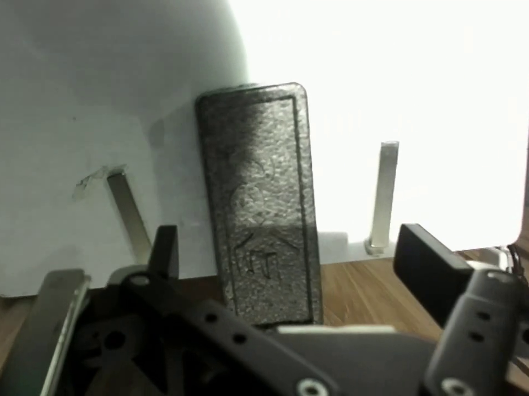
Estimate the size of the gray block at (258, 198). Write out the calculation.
Real span ≈ 12.2 cm
Edge pixels: (250, 87), (268, 325)
Apparent span = sqrt((268 - 250)^2 + (325 - 87)^2) = 239 px
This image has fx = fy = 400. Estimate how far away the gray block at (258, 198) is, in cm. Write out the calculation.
Depth = focal length * real span / apparent span = 400 * 12.2 / 239 = 20.4 cm
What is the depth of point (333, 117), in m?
0.214
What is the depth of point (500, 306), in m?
0.095
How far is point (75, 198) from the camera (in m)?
0.232
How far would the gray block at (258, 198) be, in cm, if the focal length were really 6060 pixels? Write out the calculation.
Depth = focal length * real span / apparent span = 6060 * 12.2 / 239 = 309.3 cm
